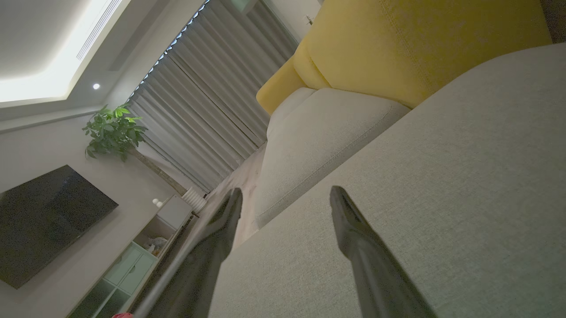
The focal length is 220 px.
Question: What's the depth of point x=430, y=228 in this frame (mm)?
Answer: 204 mm.

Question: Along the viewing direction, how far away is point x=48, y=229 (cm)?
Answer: 185.1 cm.

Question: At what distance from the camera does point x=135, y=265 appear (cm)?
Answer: 203.7 cm.

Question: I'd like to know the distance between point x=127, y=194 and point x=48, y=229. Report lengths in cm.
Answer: 104.1 cm.

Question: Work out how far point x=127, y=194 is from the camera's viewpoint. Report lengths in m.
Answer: 2.863 m.

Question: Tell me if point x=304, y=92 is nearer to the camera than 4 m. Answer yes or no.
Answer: Yes.

